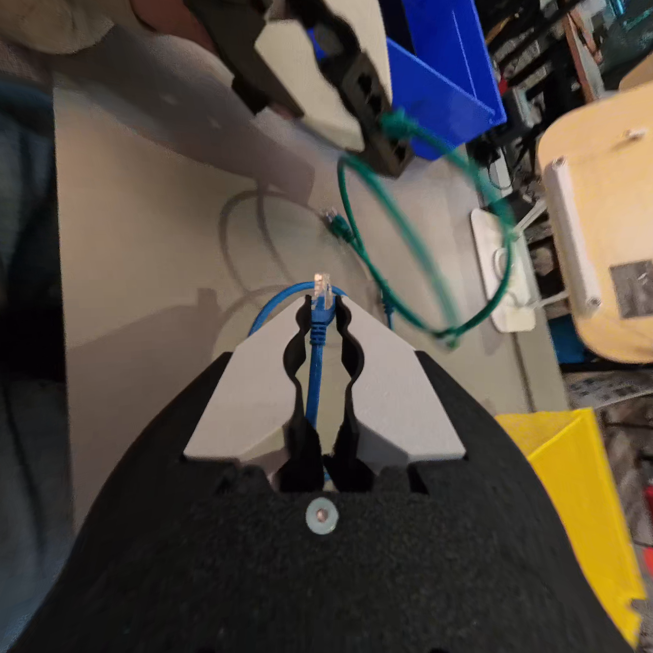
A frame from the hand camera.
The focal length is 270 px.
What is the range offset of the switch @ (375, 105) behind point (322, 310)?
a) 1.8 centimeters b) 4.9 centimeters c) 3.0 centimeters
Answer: b)
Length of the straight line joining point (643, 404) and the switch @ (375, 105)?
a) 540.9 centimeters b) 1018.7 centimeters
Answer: a)
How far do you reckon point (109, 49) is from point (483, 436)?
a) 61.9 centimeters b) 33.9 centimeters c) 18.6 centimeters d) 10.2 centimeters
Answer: b)
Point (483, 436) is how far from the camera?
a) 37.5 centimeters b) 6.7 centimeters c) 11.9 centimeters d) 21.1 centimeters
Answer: b)
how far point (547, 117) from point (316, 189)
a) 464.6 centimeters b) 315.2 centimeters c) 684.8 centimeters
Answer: b)
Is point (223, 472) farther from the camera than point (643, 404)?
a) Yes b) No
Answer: b)
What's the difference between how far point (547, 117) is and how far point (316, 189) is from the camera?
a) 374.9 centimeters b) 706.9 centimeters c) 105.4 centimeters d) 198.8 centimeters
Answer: d)
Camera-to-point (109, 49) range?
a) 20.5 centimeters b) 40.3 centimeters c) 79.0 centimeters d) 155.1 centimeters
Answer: a)
